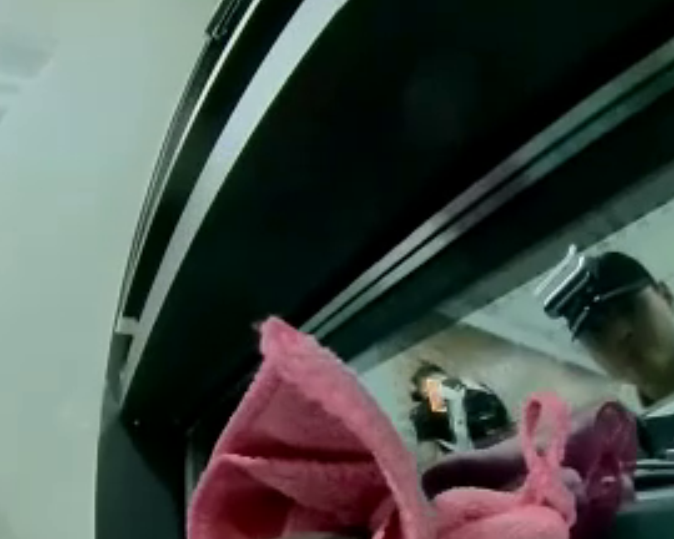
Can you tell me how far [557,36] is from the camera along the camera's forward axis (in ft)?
0.30

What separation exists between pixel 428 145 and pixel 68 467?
1.541 ft

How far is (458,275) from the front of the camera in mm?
191

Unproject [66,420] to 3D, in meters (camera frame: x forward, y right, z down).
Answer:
(0.372, -0.314, 0.154)

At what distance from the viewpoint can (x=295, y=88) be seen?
0.11 meters

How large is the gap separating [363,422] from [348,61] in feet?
0.32

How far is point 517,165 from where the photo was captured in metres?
0.13

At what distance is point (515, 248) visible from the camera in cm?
17.3

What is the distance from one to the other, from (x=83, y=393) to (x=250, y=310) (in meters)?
0.33

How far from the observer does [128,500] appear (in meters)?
0.35

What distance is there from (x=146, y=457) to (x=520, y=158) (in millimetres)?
454

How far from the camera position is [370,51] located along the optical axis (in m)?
0.10

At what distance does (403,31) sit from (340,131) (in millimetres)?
37

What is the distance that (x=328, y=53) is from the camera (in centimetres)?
10.4

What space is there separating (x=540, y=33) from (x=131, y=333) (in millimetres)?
447

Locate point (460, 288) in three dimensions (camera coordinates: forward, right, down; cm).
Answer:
(20.1, 6.8, 0.9)

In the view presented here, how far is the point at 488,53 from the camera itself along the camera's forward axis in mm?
101

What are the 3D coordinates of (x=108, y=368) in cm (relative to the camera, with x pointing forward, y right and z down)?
(41.4, -27.2, 10.5)
